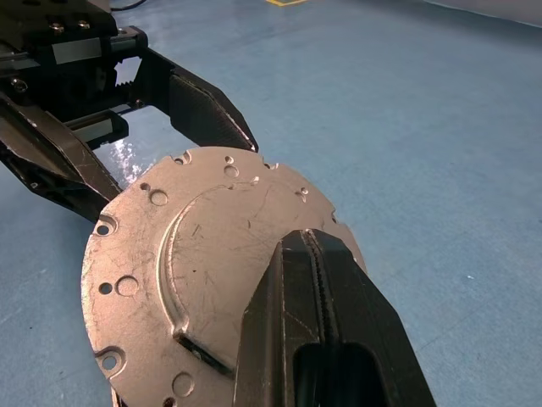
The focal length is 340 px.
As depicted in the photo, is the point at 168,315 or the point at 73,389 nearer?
the point at 168,315

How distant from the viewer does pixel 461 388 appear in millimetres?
164

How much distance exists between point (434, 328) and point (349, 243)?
0.110 meters

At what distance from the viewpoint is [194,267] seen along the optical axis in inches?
3.53

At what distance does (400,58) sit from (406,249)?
14.08 inches

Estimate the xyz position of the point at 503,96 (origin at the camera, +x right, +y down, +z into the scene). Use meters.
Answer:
(0.274, -0.124, 0.381)

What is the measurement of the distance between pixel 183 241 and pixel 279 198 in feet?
0.120

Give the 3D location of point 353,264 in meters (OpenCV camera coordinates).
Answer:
(0.020, 0.014, 0.077)

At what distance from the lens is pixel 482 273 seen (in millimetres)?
212

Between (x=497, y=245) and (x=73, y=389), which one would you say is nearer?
(x=73, y=389)

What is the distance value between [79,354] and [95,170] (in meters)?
0.138

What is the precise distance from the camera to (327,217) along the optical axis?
0.122 metres

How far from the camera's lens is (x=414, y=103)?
1.249 feet

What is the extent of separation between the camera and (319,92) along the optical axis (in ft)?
1.354

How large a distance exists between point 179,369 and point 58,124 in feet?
0.307

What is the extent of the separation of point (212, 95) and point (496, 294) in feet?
0.656

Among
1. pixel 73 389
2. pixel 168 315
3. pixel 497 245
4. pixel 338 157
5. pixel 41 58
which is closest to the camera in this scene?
pixel 168 315

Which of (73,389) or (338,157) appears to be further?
(338,157)

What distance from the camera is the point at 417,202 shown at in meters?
0.263

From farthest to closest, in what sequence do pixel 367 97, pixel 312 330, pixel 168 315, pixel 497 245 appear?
pixel 367 97 > pixel 497 245 > pixel 168 315 > pixel 312 330

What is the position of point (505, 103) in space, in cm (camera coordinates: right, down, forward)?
(26.7, -11.3, 36.9)

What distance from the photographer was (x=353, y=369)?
0.060 meters

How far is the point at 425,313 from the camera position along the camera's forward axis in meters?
0.195
